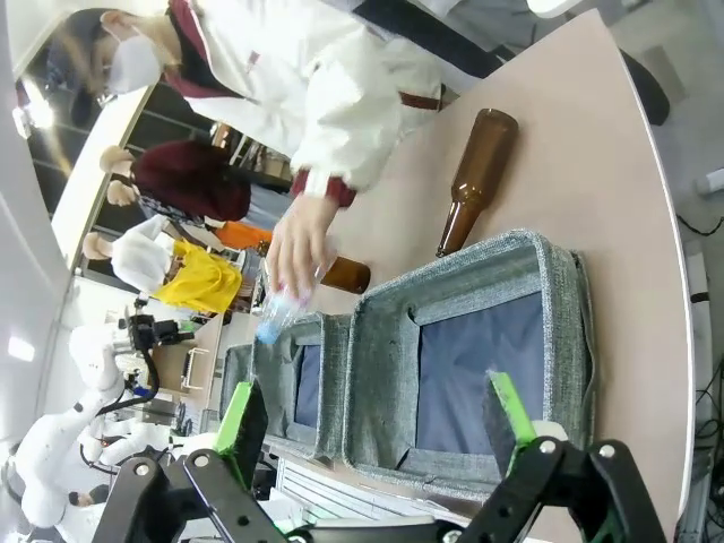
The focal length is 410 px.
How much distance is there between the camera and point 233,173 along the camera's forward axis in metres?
2.169

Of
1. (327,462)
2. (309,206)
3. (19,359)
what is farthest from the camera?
(19,359)

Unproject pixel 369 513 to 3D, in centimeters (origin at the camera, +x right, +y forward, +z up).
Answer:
(1.5, 73.9, -47.2)

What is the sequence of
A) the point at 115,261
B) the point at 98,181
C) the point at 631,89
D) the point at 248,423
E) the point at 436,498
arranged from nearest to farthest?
the point at 248,423 → the point at 631,89 → the point at 436,498 → the point at 115,261 → the point at 98,181

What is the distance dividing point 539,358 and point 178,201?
6.910ft

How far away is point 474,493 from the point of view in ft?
0.966

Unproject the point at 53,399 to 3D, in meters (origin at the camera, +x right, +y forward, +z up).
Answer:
(-3.980, 4.046, -1.540)

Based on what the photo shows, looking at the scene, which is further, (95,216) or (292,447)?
(95,216)

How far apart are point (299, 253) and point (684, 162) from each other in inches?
52.18

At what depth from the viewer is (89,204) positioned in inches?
200.84

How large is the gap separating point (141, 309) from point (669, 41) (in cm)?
206.7

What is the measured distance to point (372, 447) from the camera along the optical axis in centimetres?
48.7

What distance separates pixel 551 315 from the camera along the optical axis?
0.926ft

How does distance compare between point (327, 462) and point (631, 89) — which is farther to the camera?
point (327, 462)

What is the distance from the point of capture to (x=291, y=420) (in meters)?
0.787

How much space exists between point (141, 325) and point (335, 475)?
2.070 feet

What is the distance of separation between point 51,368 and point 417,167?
18.556 ft

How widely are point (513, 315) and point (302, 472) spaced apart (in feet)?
2.699

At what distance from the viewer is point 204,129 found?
5.543 metres

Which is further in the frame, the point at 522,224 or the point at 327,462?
the point at 327,462

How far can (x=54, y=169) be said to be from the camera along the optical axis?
4445 millimetres

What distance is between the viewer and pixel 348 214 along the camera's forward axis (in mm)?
837

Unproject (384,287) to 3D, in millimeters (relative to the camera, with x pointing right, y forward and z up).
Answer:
(26, 486, -9)
